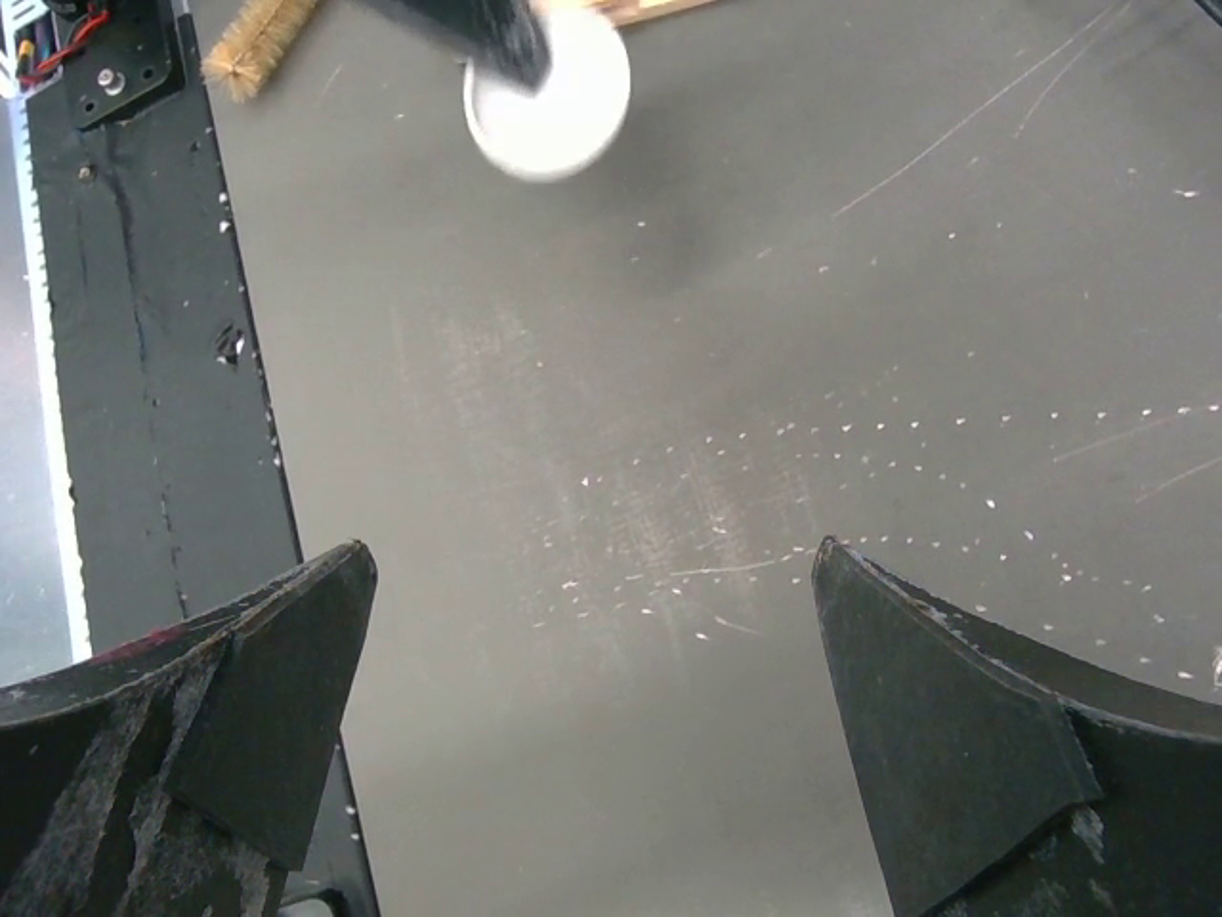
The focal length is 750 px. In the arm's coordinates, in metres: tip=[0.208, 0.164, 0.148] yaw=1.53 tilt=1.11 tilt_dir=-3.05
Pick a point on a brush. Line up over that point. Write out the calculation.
Brush: pixel (264, 29)
Spot straight below the gripper: (689, 597)
Offset right in the picture ≈ -0.210 m
Offset up in the picture ≈ 0.284 m
Picture right, in the arm's axes = (cos(yaw), sin(yaw)) = (cos(1.53), sin(1.53)) = (0.041, 0.999)
Picture up, in the arm's axes = (-sin(yaw), cos(yaw)) = (-0.999, 0.041)
Move = offset right × picture right + offset up × picture up = -0.210 × (0.041, 0.999) + 0.284 × (-0.999, 0.041) = (-0.292, -0.198) m
New position = tip + move = (0.208, 0.164) + (-0.292, -0.198) = (-0.084, -0.034) m
Length of the move = √((-0.292)² + (-0.198)²) = 0.353 m
Lined up before the move (within 0.02 m)? 0.353 ≥ 0.02, so no
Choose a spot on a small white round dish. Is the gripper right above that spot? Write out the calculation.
Small white round dish: pixel (541, 134)
Spot straight below the gripper: (689, 597)
Offset right in the picture ≈ -0.031 m
Offset up in the picture ≈ 0.136 m
Picture right, in the arm's axes = (cos(yaw), sin(yaw)) = (cos(1.53), sin(1.53)) = (0.041, 0.999)
Picture up, in the arm's axes = (-sin(yaw), cos(yaw)) = (-0.999, 0.041)
Move = offset right × picture right + offset up × picture up = -0.031 × (0.041, 0.999) + 0.136 × (-0.999, 0.041) = (-0.137, -0.025) m
New position = tip + move = (0.208, 0.164) + (-0.137, -0.025) = (0.071, 0.139) m
Length of the move = √((-0.137)² + (-0.025)²) = 0.139 m
Lined up (within 0.02 m)? 0.139 ≥ 0.02, so no
